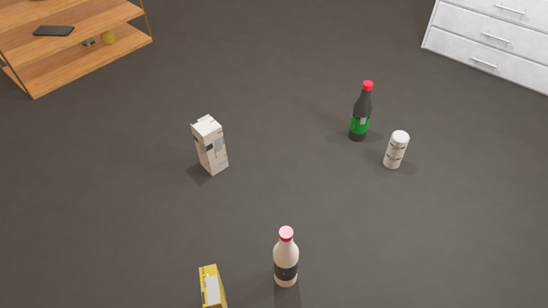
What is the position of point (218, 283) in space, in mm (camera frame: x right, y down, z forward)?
(-117, 272, 745)

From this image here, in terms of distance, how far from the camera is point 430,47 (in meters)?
1.592

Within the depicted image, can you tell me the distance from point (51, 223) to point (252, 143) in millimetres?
660

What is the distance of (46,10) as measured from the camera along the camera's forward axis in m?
1.312

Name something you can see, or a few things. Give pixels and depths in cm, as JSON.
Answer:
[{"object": "can", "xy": [396, 149], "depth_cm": 108.9}, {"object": "bottle", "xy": [361, 113], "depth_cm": 114.8}, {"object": "box", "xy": [210, 144], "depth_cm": 105.7}]

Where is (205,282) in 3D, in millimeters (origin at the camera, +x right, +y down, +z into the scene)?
(-143, 270, 748)

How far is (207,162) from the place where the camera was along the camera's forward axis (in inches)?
43.91

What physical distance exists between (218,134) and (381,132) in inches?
23.30

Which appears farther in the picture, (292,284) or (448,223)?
(448,223)

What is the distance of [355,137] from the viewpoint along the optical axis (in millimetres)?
1232

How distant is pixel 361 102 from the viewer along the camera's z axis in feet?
3.707

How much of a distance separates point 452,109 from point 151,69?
1246mm

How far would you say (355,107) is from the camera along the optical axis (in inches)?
45.38

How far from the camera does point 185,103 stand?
140.1 centimetres

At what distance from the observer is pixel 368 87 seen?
108.5cm

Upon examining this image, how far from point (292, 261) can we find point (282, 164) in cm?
43.1

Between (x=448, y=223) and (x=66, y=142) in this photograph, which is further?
(x=66, y=142)

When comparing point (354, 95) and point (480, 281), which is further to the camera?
point (354, 95)
